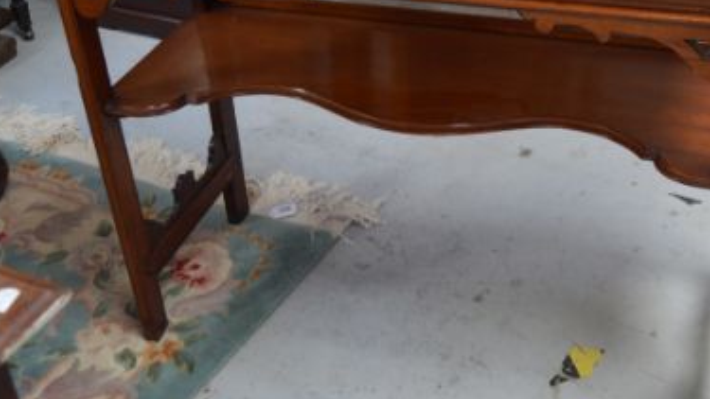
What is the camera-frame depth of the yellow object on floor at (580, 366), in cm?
220.9
